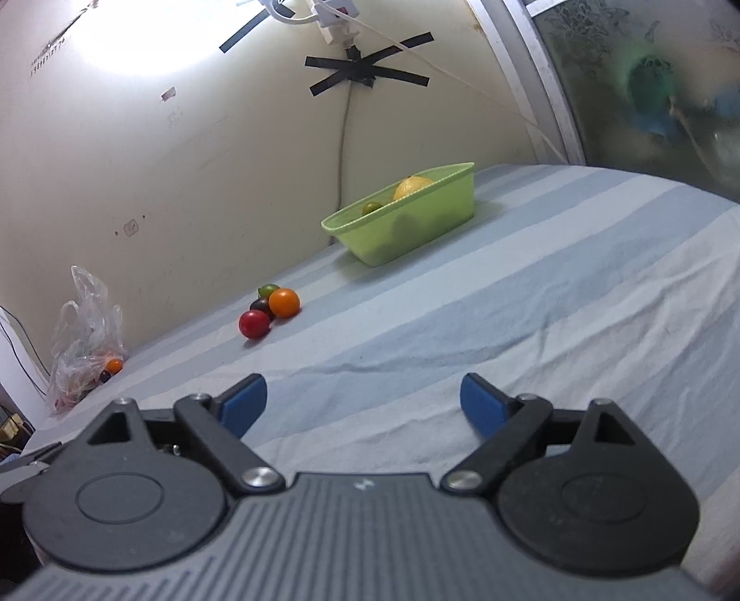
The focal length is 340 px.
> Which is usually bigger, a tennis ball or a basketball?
A basketball
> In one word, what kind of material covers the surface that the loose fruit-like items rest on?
Cloth
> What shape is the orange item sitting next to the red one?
The orange item is round, like a small ball.
> The green tub at (416, 226) is how far from the camera in cm? Round it. Reply in plain English.
The scene depth at the green tub at (416, 226) is 34 cm.
> What depth does the camera see the yellow fruit at (412, 187) at in cm? Round it. Reply in plain English.
The depth of the yellow fruit at (412, 187) is 35 cm.
> depth from camera for the surface at (117, 223)
Answer in cm. Round it. Reply in plain English.
Relative to the camera, the surface at (117, 223) sits at a depth of 54 cm.
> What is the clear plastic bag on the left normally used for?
It is normally used for holding and carrying things.
> how far away is the surface at (511, 85) from the camera in this shot
Answer in cm. Round it. Reply in plain English.
Measured from the camera, the surface at (511, 85) is 51 cm away.
